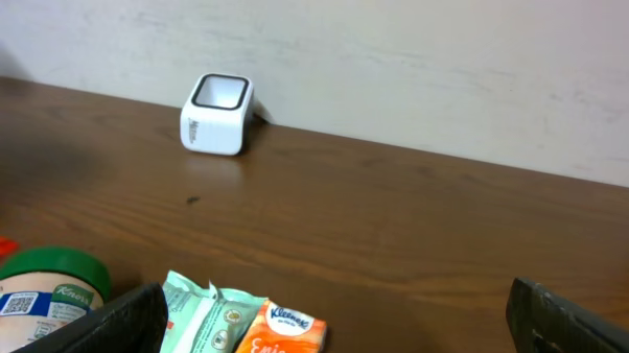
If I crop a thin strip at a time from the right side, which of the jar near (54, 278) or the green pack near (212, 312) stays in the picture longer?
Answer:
the jar
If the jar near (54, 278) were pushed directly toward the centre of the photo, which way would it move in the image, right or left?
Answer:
right
